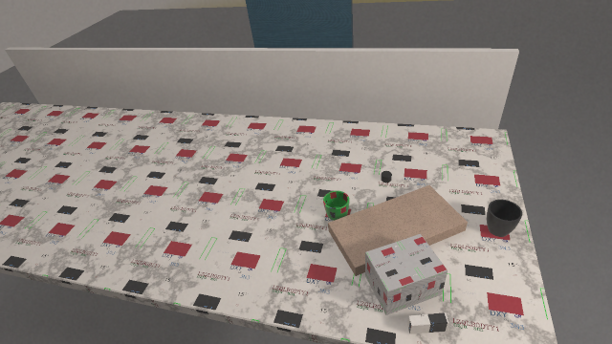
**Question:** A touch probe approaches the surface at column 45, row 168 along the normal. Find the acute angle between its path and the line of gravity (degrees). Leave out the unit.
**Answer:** 0

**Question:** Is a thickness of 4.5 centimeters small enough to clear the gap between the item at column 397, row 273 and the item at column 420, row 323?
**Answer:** No

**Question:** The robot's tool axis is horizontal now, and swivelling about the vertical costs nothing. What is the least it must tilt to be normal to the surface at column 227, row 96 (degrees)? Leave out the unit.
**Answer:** 0

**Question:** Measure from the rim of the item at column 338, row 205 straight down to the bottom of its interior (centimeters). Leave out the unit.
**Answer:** 3.8

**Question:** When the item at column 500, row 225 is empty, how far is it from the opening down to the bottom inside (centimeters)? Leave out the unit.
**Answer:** 5.0

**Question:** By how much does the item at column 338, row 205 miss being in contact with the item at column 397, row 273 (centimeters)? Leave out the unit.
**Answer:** 13.5

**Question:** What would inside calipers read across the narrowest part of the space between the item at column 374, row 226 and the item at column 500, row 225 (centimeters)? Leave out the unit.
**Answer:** 3.4

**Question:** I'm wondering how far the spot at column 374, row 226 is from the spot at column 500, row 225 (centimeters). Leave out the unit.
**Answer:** 22.1

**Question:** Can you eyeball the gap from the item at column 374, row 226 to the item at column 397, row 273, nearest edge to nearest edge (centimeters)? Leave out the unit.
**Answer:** 0.7

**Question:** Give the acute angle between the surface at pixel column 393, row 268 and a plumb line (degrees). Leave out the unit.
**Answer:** 90

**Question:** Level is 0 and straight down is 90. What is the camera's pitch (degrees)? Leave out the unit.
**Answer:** 40

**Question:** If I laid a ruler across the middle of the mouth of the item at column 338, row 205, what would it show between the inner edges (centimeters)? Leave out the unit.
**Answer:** 4.7

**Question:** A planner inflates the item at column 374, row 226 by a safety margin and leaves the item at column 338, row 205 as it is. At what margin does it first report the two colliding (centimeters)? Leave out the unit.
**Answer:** 1.1

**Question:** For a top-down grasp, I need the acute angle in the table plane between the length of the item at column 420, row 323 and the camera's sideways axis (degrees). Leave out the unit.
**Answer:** 2

